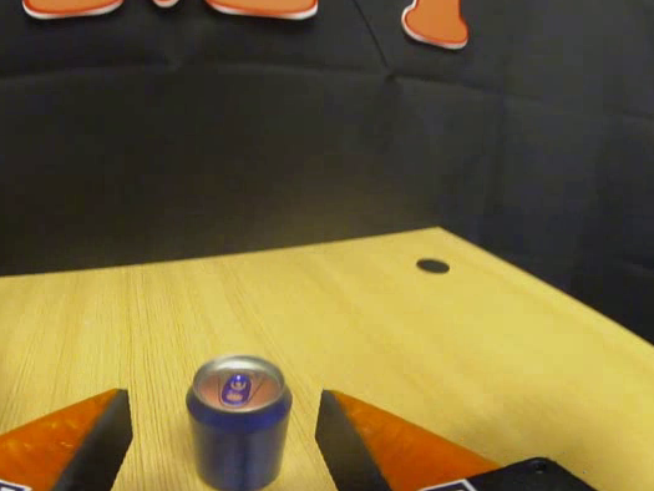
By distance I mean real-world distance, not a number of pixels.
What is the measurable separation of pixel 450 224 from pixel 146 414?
0.671 metres

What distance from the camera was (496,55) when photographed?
62.7 cm

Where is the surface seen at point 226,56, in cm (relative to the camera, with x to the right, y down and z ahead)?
(-11.4, -27.0, 43.7)

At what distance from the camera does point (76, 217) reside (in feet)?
1.545

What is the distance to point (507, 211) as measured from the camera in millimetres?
850

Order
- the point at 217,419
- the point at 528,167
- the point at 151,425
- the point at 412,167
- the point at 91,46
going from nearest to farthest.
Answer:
the point at 217,419 → the point at 151,425 → the point at 91,46 → the point at 412,167 → the point at 528,167

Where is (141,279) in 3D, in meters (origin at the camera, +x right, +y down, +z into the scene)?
(-0.264, 0.059, 0.525)

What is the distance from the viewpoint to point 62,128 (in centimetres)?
39.7

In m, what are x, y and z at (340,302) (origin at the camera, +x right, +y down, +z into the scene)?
(0.020, 0.084, 0.522)

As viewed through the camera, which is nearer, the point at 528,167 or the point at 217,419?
the point at 217,419

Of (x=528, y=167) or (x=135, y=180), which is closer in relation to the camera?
(x=135, y=180)

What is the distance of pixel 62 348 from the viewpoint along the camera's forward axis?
0.361 metres

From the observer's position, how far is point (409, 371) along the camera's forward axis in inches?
15.81

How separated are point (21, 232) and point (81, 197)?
116 millimetres

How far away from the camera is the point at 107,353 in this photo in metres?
0.372

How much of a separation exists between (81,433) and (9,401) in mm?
305

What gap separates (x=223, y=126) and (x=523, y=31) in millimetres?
647

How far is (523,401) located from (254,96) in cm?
52.3

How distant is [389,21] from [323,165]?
0.273 meters

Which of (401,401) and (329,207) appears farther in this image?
(329,207)

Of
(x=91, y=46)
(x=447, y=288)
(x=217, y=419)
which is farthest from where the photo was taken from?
(x=447, y=288)

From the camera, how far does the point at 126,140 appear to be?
1.458 feet

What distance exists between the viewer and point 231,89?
465mm
